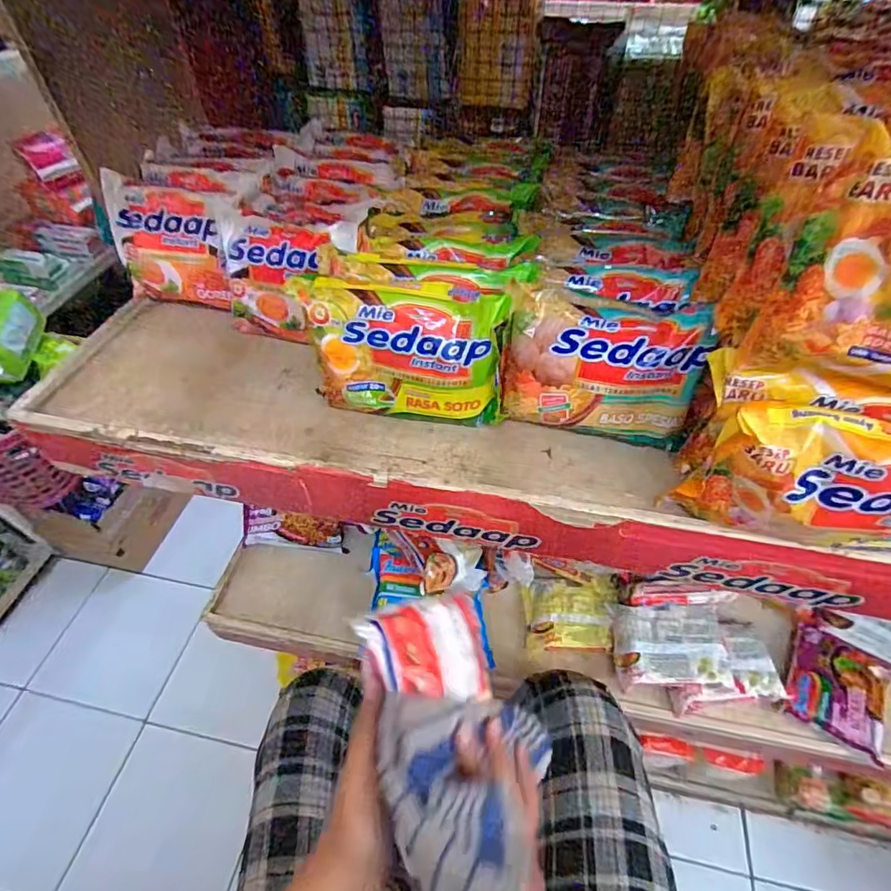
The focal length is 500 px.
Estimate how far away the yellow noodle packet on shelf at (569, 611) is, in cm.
66.5
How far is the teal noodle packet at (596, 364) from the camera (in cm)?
34.1
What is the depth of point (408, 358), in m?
0.335
